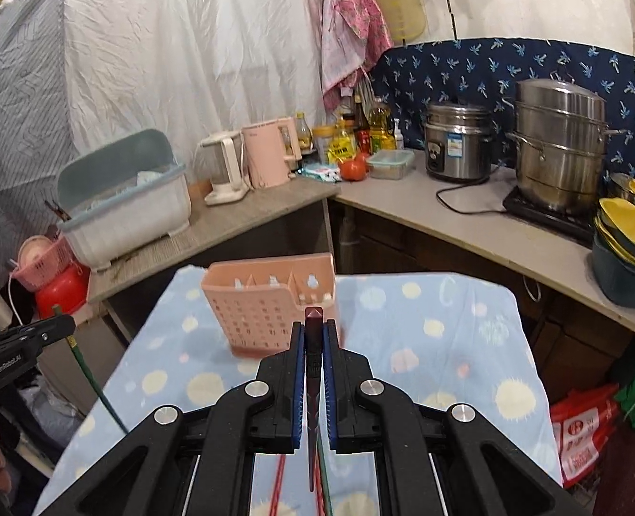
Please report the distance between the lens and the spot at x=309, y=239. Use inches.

45.4 in

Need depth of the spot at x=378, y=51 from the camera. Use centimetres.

113.1 cm

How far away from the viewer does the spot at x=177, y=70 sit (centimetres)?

78.2 cm

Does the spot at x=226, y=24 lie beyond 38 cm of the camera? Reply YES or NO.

YES

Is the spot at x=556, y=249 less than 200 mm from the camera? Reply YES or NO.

NO

